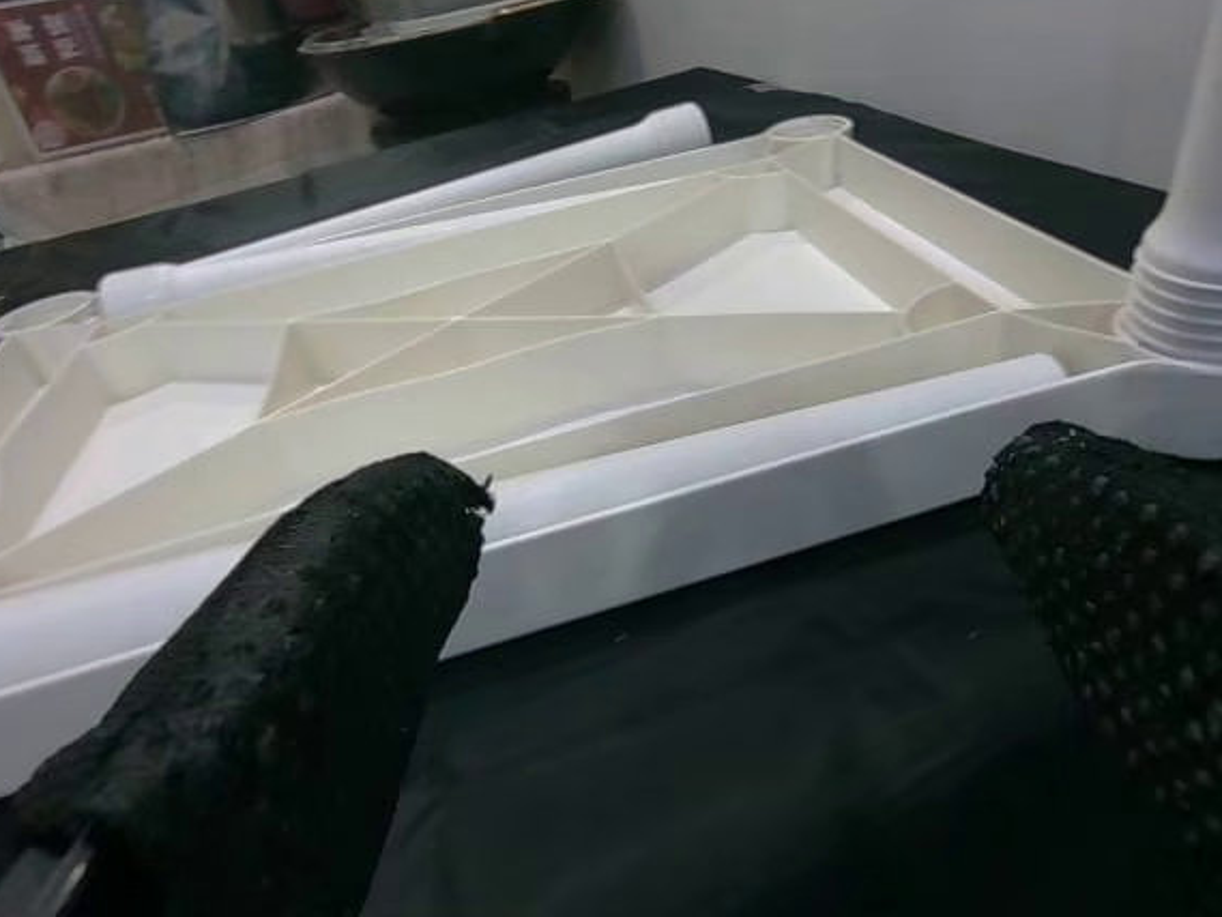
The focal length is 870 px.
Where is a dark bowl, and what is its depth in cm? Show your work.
Position in the image: (404, 69)
Opposite edges: (327, 79), (569, 46)
Span in pixels = √((569 - 327)² + (79 - 46)²) = 244 px
Real span ≈ 25.9 cm
Distance = focal length · real span / span in pixels = 870 · 25.9 / 244 = 92.3 cm
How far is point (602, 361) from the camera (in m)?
0.322
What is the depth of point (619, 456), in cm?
23.9
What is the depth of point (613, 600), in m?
0.229
